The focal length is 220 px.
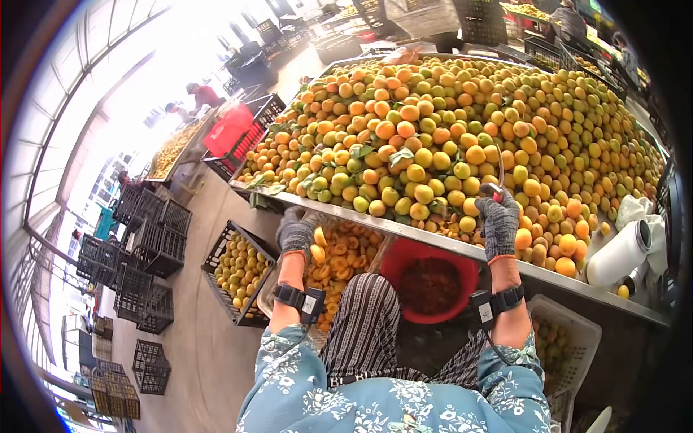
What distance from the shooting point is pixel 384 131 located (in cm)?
54.8

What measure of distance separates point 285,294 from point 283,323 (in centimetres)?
5.4

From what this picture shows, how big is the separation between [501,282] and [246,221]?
4.871 feet

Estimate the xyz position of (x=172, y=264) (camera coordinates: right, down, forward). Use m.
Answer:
(-1.606, 0.327, 1.597)

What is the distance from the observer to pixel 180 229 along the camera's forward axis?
5.672 feet

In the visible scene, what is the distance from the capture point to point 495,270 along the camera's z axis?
303mm

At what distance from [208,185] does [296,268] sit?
2.174 m

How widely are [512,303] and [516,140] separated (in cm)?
48.0

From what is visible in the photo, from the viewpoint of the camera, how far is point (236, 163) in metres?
0.975

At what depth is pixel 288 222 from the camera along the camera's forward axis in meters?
0.457

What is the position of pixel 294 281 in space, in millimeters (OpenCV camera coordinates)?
(-96, 98, 407)

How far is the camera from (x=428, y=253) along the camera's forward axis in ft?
2.608

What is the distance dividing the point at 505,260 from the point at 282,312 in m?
0.394

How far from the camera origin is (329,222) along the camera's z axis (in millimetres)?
997

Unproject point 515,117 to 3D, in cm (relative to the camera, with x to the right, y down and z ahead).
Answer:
(48.9, -32.3, 43.5)

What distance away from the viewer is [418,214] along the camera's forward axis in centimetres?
48.7

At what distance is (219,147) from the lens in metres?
0.906
